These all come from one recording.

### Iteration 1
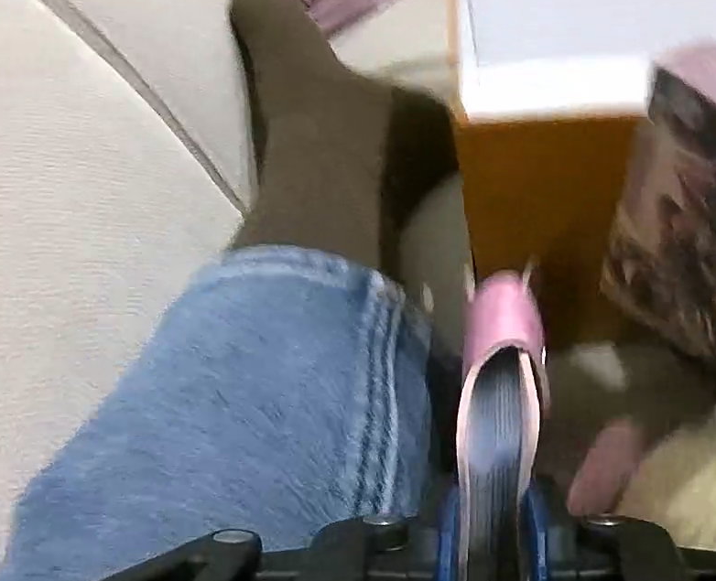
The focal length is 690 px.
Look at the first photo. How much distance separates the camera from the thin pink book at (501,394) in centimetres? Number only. 15.3

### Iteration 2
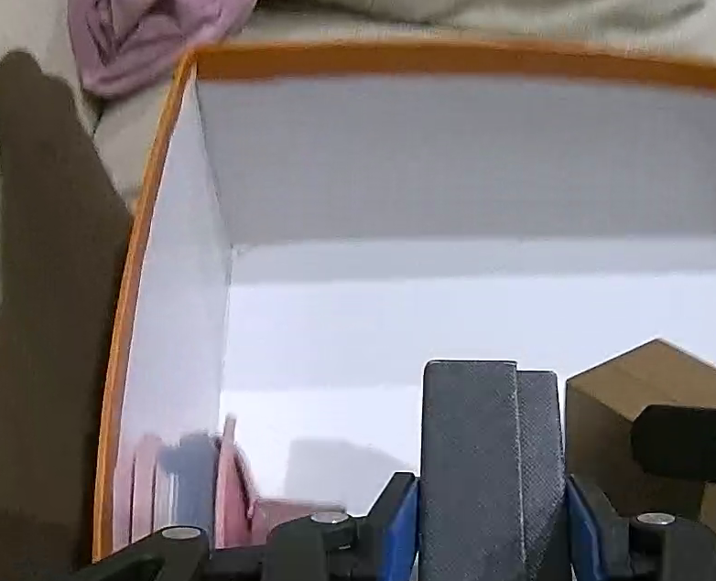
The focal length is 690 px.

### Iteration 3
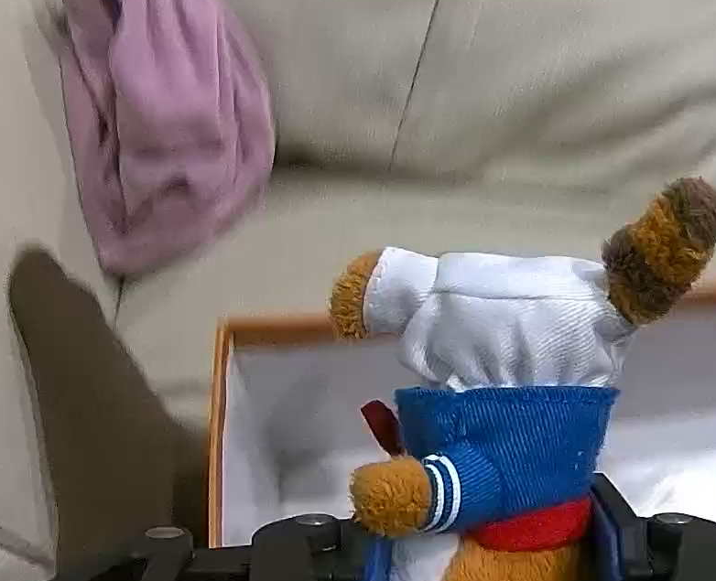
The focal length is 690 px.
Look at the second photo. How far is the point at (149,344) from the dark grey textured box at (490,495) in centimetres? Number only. 9.9
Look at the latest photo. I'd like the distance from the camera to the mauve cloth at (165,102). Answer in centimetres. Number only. 35.9
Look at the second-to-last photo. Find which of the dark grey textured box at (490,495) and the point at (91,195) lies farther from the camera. point at (91,195)
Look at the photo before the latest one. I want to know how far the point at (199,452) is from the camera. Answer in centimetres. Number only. 16.3
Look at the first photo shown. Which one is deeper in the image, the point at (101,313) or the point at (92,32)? point at (92,32)
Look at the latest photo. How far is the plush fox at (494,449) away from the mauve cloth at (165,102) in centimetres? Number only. 31.2
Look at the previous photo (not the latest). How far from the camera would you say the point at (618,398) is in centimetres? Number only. 18.2
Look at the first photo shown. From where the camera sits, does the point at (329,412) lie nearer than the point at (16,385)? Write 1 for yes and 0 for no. 1
